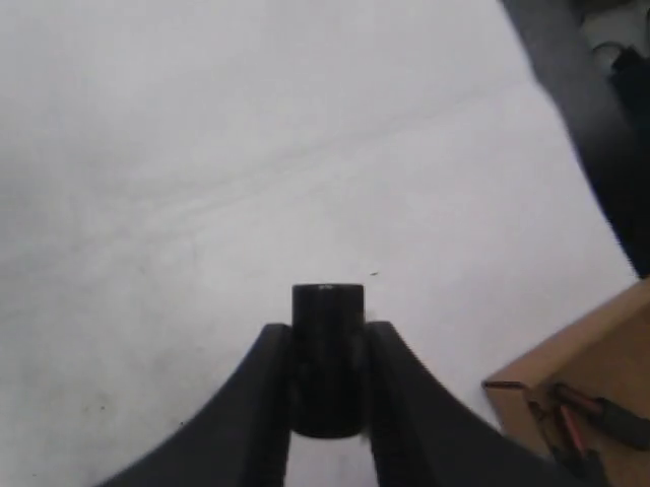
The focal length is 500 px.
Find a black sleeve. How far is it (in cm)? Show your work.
Position in the image: (327, 304)
Edge pixels: (328, 284), (328, 438)
Apparent size = 438 - 284 = 154 px
Real size ≈ 3.2 cm
Depth = focal length * real size / apparent size = 500 * 3.2 / 154 = 10.4 cm
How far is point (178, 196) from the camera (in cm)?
31.9
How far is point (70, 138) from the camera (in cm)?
31.0
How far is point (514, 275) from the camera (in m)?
0.374
